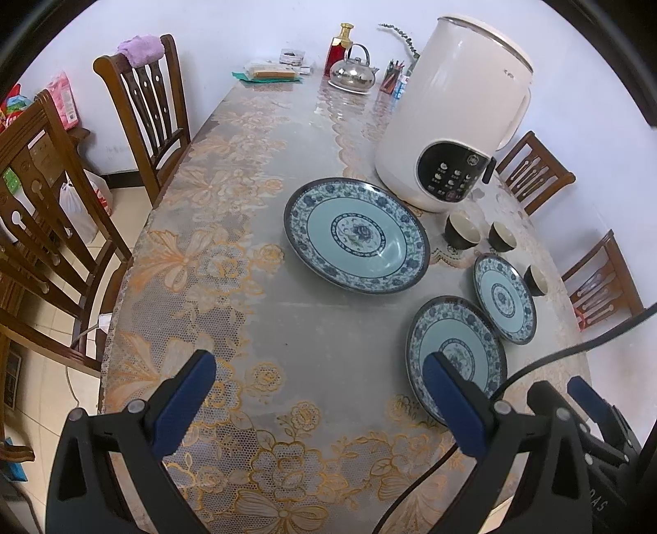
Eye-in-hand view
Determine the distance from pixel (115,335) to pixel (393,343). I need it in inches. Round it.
11 inches

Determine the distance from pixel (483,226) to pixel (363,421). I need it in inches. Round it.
16 inches

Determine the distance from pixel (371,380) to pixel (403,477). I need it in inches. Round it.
4 inches

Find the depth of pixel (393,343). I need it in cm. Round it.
23 centimeters

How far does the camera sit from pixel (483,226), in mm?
381 millimeters

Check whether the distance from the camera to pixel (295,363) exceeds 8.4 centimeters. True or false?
true

